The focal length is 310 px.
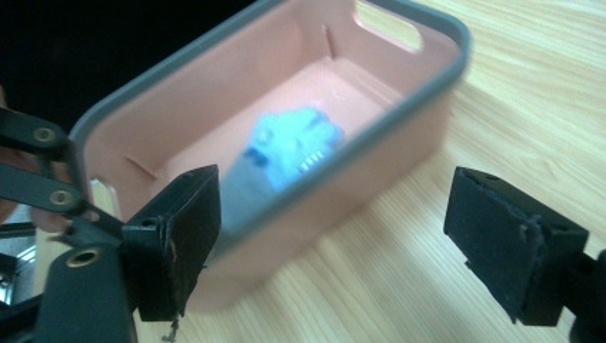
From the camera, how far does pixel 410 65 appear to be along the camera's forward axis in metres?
0.247

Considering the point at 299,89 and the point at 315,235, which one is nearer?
the point at 315,235

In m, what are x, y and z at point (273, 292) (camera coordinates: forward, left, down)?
(0.223, 0.021, 0.087)

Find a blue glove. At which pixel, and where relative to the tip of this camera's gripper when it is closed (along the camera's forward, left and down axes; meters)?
(289,146), offset (0.145, 0.020, -0.027)

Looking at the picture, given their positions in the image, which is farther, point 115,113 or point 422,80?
point 115,113

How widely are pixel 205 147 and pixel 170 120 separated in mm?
43

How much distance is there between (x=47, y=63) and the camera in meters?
0.465

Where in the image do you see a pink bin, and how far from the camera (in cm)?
[399, 135], 19.2 cm

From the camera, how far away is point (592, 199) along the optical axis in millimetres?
196

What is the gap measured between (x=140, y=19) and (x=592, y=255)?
0.586 metres

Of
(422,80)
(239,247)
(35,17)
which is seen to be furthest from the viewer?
(35,17)

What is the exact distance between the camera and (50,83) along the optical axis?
48.1 cm

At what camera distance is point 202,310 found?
0.209 m

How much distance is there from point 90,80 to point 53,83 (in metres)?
0.050

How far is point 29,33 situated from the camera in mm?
435

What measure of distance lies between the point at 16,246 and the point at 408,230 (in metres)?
1.576

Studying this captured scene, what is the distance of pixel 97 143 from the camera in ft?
0.884

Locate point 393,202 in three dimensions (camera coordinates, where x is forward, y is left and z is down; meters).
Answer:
(0.234, -0.069, 0.023)

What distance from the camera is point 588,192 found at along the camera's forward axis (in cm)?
19.9
